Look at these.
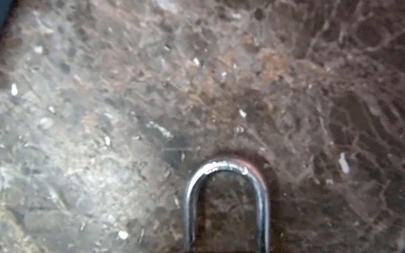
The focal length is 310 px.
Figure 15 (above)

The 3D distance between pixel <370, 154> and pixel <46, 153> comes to 100 mm.
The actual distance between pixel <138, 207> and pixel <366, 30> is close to 86 mm.
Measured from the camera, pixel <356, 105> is 91 mm away.
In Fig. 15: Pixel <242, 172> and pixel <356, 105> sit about 40 mm from each other.
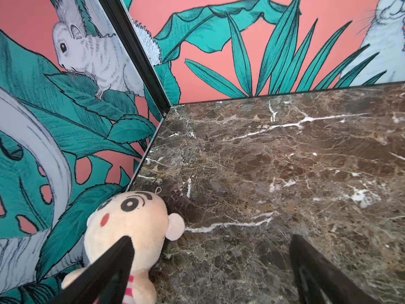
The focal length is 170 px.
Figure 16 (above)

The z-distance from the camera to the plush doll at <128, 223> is 216 mm.
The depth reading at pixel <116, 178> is 403 mm.
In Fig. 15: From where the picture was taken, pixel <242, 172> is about 93 mm away.
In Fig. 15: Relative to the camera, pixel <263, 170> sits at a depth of 95 mm.
